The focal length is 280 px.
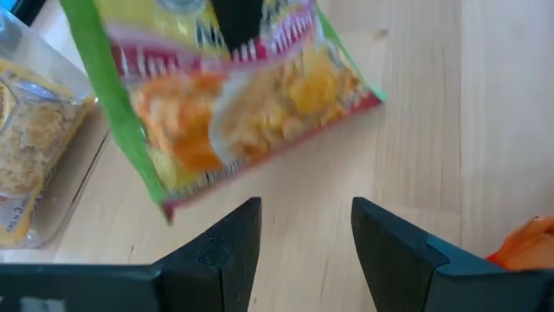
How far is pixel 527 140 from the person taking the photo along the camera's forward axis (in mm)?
153

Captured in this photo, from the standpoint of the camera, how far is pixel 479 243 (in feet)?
0.47

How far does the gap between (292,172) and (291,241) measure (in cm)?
4.4

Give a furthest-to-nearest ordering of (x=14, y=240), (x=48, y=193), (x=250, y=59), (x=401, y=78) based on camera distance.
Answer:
(x=48, y=193) > (x=14, y=240) > (x=401, y=78) > (x=250, y=59)

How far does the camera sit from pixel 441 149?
6.51 inches

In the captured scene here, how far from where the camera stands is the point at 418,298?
63 millimetres

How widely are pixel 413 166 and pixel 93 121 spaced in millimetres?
280

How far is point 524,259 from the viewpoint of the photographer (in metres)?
0.11

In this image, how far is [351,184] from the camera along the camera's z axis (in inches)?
6.85

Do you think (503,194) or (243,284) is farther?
(503,194)

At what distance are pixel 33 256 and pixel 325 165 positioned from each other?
9.91 inches

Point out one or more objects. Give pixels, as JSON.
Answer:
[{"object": "packet", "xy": [233, 103]}]

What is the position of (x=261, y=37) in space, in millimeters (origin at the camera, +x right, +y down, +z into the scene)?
(-7, -52, 119)

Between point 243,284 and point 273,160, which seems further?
point 273,160

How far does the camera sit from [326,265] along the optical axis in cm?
16.1

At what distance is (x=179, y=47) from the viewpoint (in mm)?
107

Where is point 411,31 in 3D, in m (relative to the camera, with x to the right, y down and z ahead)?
(0.096, -0.092, 0.202)
